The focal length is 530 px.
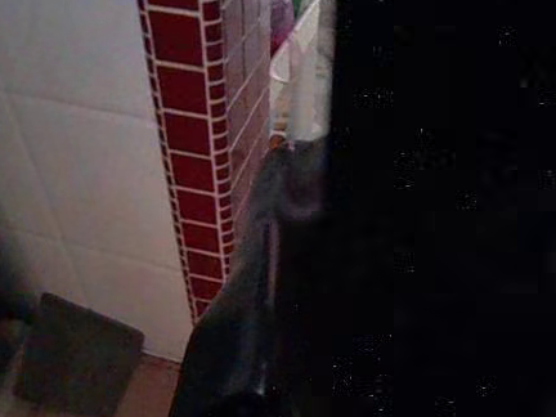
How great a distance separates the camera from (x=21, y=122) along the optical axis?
611mm

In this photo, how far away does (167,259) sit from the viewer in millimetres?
690

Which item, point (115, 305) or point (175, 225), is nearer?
point (175, 225)

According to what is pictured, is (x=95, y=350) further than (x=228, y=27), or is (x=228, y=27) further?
(x=95, y=350)

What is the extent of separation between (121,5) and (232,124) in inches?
5.90

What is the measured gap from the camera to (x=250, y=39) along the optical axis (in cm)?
54.3

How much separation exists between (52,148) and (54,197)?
0.088 m

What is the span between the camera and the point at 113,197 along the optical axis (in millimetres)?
643

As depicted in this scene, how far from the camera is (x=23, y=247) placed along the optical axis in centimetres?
80.2

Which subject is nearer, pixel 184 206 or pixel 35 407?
pixel 184 206

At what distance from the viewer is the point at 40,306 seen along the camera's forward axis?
86.6cm

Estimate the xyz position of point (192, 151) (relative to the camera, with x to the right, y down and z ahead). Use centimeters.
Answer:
(-8.7, -5.9, 54.0)

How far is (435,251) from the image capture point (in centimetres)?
6.3

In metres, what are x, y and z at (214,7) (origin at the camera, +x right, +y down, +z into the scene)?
(-0.053, -0.167, 0.433)

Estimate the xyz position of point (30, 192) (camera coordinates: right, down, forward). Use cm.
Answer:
(-31.8, -2.2, 69.7)

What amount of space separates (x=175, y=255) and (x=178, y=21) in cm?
32.2

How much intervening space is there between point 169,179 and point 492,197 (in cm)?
54.5

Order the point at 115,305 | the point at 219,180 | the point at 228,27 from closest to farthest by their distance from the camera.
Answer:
1. the point at 228,27
2. the point at 219,180
3. the point at 115,305

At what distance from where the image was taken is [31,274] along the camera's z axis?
0.849 metres

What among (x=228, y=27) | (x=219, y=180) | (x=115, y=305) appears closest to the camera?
(x=228, y=27)

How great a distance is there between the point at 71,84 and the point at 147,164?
0.360 ft

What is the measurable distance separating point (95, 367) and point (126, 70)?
535 mm

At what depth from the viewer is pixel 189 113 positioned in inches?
20.01
